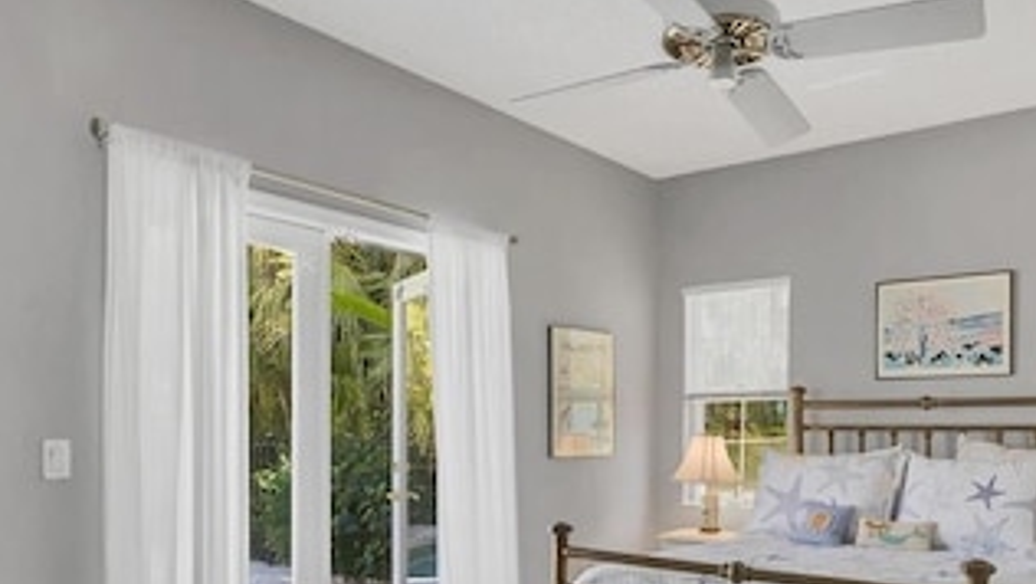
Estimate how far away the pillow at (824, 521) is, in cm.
409.0
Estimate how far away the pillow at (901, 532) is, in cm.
385.5
